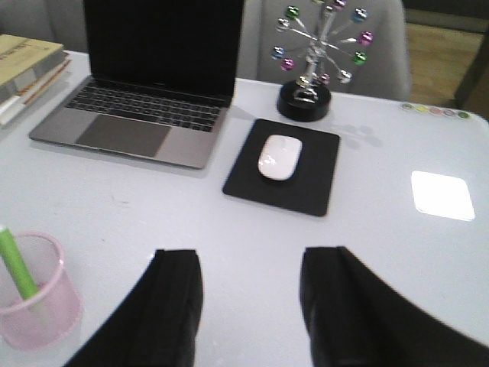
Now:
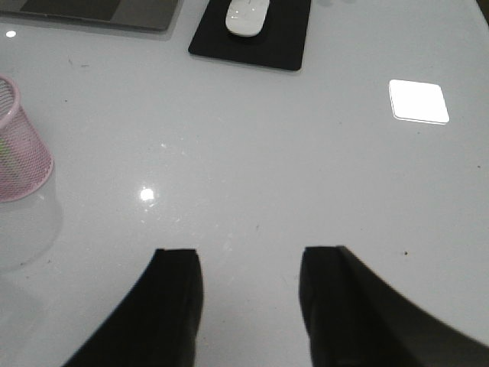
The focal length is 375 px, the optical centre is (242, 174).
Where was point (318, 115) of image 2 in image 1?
hidden
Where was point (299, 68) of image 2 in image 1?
[325, 214]
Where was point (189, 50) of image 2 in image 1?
[224, 191]
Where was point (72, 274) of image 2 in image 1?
out of view
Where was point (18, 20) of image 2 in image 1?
[71, 151]
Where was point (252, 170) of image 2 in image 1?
[276, 333]
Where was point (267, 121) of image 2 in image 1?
[293, 275]
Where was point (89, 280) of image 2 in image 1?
out of view
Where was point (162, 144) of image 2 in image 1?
hidden
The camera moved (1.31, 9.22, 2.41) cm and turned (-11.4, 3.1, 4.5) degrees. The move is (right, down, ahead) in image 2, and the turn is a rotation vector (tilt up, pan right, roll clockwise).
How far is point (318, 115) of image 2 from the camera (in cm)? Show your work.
Same point in image 1: hidden, so can't triangulate
Depth by eye ≈ 48.4 cm
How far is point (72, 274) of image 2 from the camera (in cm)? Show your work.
Same point in image 1: out of view, so can't triangulate
Depth by eye ≈ 34.9 cm
